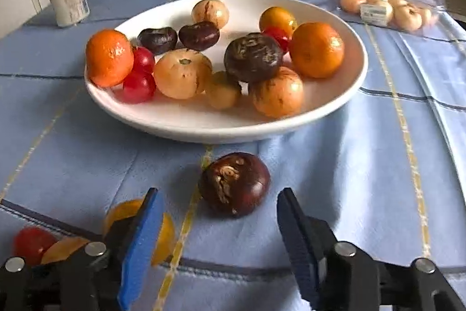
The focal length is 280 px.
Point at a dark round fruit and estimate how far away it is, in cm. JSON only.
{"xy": [201, 35], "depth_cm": 27.6}
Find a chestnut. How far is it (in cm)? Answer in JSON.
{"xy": [235, 184], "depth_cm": 15.4}
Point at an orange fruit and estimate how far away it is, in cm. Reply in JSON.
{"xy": [316, 47], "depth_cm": 21.2}
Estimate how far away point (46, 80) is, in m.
0.30
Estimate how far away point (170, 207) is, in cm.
16.9
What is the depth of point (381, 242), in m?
0.14
